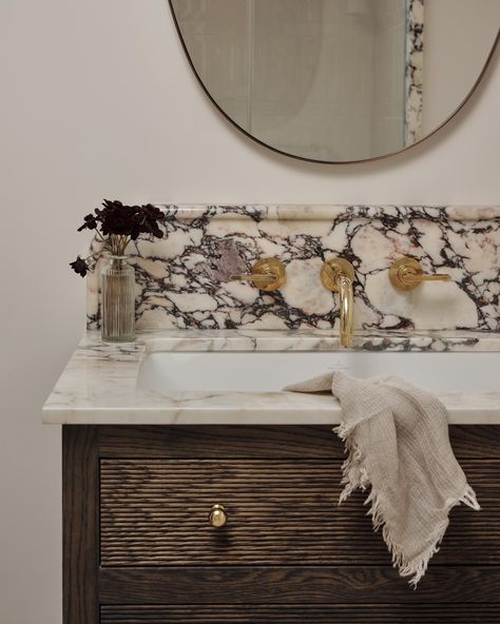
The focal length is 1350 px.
[request] How far into the scene is the linen hand towel, counting from the camera?
(A) 2.64 m (B) 1.62 m (C) 4.30 m
[reply] (B) 1.62 m
[request] I need the width of the brass faucet handle at (411, 274).
(A) 0.05 m (B) 0.02 m (C) 0.01 m
[reply] (A) 0.05 m
[request] Work out how far the brass wall-mounted faucet spout at (346, 294) is from the camera's viewpoint.
(A) 2.83 m (B) 1.98 m
[reply] (B) 1.98 m
[request] Would a 0.09 m slot accommodate the brass wall-mounted faucet spout at (346, 294) widthwise?
(A) Yes (B) No
[reply] (A) Yes
[request] Is the brass faucet handle at (411, 274) the larger one, or is the fluted glass vase?
(A) the brass faucet handle (B) the fluted glass vase
[reply] (B) the fluted glass vase
[request] For my lab report, what is the width of the fluted glass vase?
(A) 0.08 m (B) 0.02 m (C) 0.03 m (D) 0.05 m
[reply] (D) 0.05 m
